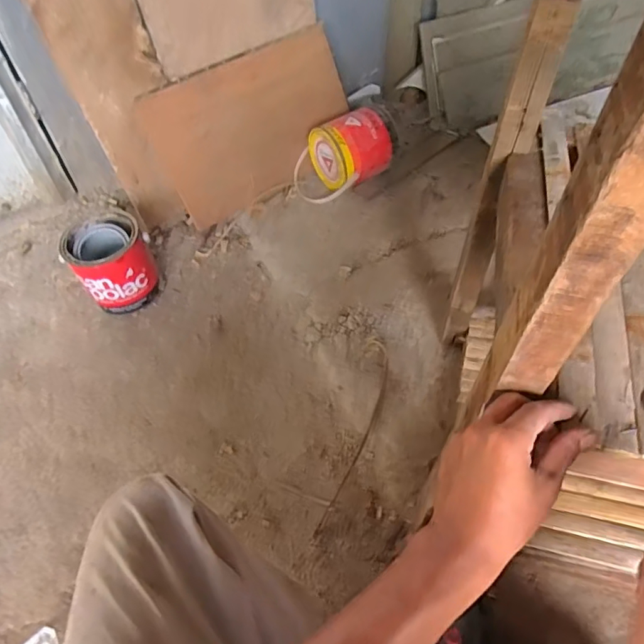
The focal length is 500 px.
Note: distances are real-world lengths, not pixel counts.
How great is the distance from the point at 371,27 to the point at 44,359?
42.74 inches

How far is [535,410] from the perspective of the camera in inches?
13.95

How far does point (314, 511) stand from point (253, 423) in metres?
0.192

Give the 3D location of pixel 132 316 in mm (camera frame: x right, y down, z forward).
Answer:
(-397, -13, 1052)

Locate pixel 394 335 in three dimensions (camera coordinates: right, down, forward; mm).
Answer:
(138, 26, 957)

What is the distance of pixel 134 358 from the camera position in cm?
99.3

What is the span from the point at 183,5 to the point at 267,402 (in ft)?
2.615

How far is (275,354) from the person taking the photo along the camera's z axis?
0.976 meters

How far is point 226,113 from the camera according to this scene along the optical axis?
1.126m

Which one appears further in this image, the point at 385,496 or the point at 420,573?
the point at 385,496

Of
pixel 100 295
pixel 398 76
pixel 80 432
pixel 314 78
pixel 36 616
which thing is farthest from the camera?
pixel 398 76

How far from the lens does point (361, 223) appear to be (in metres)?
1.125

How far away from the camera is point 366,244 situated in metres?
1.094

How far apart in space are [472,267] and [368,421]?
1.014 ft

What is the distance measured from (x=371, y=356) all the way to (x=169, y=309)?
1.456 ft

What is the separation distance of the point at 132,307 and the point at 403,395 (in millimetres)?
584

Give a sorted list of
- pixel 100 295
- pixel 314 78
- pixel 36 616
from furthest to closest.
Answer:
pixel 314 78 → pixel 100 295 → pixel 36 616

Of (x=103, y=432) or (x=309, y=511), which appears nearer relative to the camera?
(x=309, y=511)

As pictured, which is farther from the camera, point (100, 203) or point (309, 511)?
point (100, 203)

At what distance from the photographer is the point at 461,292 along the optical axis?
2.639 ft

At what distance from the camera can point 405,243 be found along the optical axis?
109.7cm

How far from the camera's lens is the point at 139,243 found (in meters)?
0.977

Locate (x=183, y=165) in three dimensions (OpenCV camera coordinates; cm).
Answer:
(-31.0, -35.1, 112.4)
